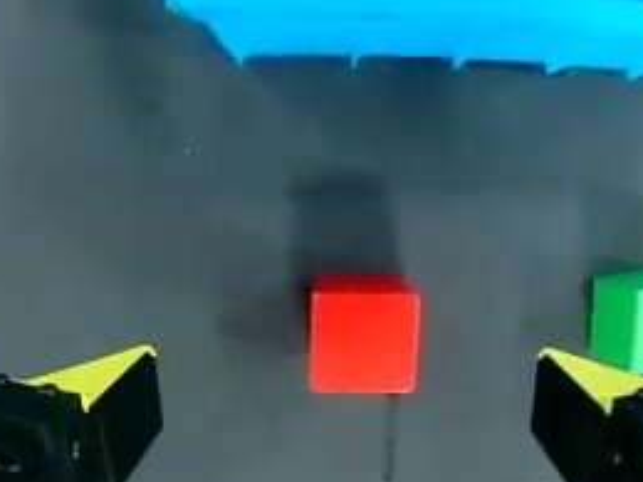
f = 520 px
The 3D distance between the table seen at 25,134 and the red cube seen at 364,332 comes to 0.134 meters.
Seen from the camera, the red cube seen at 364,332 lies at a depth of 0.140 meters.
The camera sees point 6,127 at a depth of 0.161 meters.
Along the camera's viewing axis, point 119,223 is 0.165 meters out.
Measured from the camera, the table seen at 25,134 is 0.162 meters away.
